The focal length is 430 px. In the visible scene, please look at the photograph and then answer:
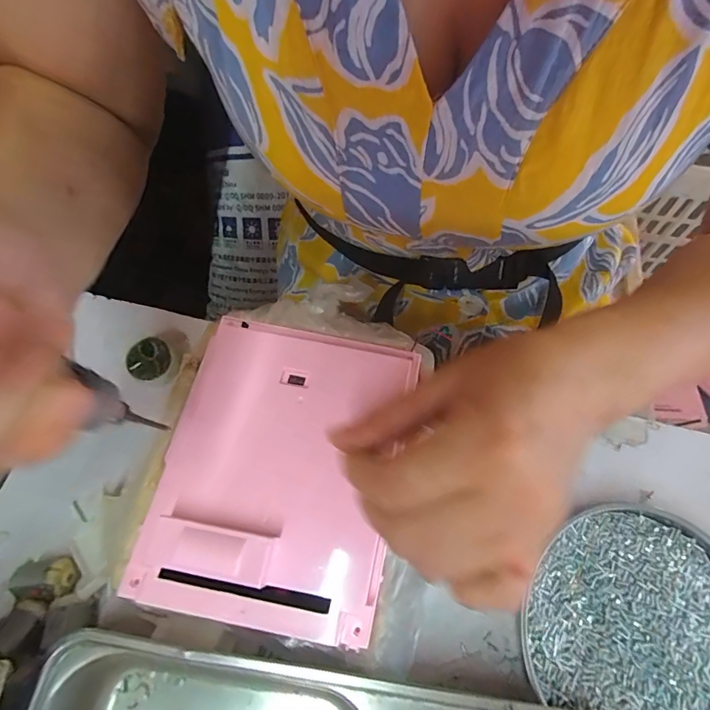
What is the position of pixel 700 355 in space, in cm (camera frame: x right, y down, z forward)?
(17.7, 0.0, 20.2)

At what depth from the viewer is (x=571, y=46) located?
0.506 ft

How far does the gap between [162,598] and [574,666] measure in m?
0.218

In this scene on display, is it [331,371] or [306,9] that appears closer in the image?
[306,9]

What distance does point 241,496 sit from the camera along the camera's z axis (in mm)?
232

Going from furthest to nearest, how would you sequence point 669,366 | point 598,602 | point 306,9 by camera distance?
point 598,602
point 669,366
point 306,9

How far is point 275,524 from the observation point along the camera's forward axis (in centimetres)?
22.5

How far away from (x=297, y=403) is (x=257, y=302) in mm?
708

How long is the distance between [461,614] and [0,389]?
0.247m

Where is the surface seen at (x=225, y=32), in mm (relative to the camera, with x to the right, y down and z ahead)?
(-56, -142, 195)

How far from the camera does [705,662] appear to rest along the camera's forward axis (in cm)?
21.1

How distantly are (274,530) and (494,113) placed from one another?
0.223 m

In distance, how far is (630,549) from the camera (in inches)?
9.29

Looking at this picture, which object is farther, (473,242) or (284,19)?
(473,242)

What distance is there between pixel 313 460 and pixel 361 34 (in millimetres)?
197

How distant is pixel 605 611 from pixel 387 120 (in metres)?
0.288

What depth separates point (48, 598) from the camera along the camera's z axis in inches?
10.05

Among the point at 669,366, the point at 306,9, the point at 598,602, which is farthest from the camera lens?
the point at 598,602

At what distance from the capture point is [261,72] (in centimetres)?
19.7

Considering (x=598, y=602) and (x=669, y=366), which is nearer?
(x=669, y=366)

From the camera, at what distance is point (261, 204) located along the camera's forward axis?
85.4cm

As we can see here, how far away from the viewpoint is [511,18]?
0.155m

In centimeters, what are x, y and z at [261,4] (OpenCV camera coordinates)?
(-3.7, -14.2, 17.7)
